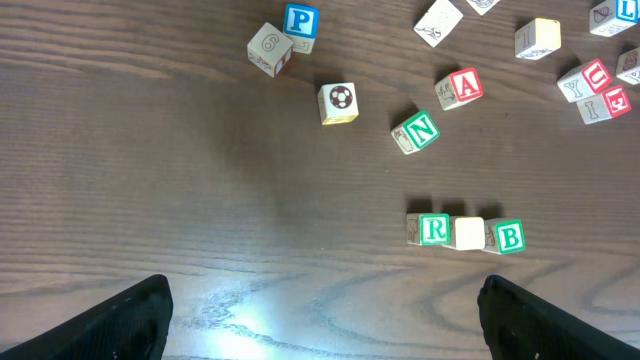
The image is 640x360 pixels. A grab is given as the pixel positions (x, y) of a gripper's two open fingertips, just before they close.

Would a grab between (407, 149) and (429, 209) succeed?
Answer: No

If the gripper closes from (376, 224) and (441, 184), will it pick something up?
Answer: No

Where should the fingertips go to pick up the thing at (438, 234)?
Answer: [[386, 231], [457, 223]]

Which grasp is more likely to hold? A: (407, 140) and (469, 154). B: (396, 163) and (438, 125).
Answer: B

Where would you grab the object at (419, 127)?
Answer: [[384, 160], [438, 114]]

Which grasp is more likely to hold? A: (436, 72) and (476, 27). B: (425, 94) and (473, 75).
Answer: B

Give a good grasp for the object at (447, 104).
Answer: [[424, 76], [479, 108]]

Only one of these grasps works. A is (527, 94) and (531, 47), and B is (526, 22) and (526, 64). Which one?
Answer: B

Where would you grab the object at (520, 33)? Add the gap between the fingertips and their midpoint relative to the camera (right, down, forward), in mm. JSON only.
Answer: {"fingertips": [[523, 67], [528, 20]], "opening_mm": 56, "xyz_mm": [227, -153, 359]}

